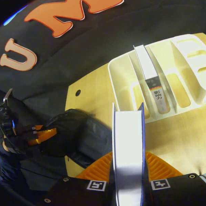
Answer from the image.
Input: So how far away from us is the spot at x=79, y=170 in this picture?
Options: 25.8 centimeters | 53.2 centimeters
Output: 53.2 centimeters
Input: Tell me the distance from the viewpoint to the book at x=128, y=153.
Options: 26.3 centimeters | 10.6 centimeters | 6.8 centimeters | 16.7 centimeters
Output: 10.6 centimeters
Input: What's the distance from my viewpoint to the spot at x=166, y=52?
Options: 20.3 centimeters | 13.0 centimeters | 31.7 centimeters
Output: 31.7 centimeters
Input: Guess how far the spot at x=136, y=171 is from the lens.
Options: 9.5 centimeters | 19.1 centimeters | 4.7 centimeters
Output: 9.5 centimeters
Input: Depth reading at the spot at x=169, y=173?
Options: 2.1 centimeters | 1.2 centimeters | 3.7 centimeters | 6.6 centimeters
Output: 6.6 centimeters
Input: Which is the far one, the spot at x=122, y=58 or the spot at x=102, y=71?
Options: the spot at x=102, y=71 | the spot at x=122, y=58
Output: the spot at x=102, y=71
